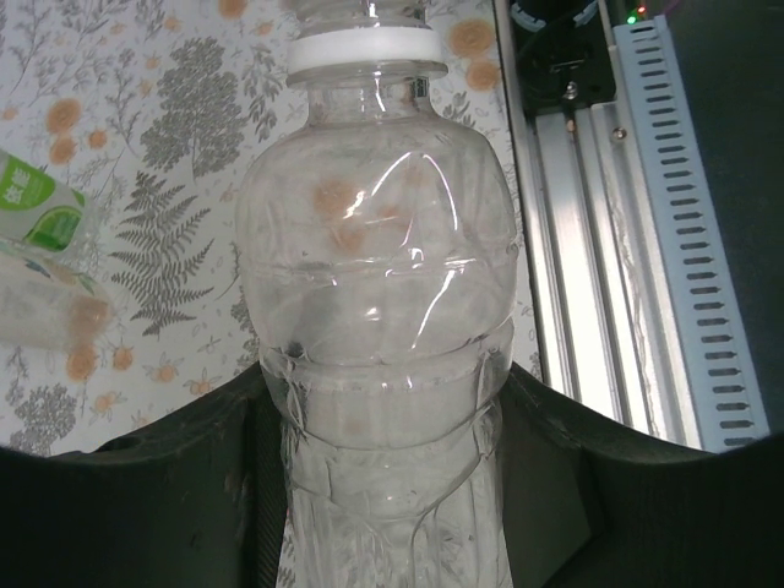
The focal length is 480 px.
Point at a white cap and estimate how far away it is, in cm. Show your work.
Pixel: (376, 43)
Endpoints: (288, 53), (439, 42)
Apparent size = √((439 - 288)² + (53 - 42)²) = 151 px
Physical size ≈ 2.9 cm
Depth = focal length · physical size / apparent size = 480 · 2.9 / 151 = 9.2 cm
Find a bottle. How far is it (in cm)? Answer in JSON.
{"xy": [42, 213], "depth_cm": 37.5}
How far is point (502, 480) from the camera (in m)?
0.112
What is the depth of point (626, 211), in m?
0.350
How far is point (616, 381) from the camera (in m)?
0.323
